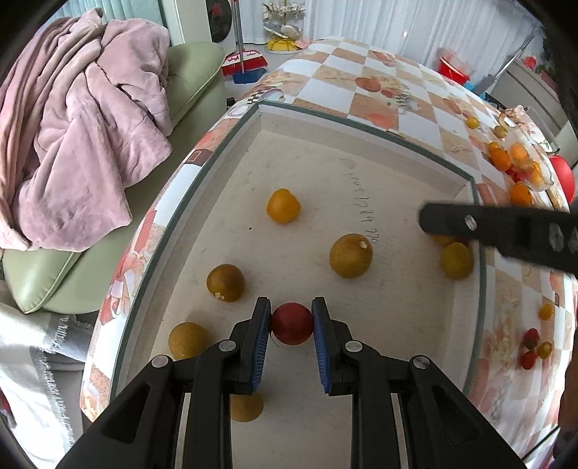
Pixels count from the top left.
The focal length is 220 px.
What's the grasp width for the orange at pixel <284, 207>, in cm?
2.2 cm
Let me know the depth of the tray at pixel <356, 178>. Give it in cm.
17.4 cm
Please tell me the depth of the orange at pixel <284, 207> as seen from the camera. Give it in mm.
142 mm
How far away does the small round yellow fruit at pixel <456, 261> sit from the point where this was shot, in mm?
130 mm
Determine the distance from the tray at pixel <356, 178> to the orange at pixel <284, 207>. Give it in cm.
7.4 cm
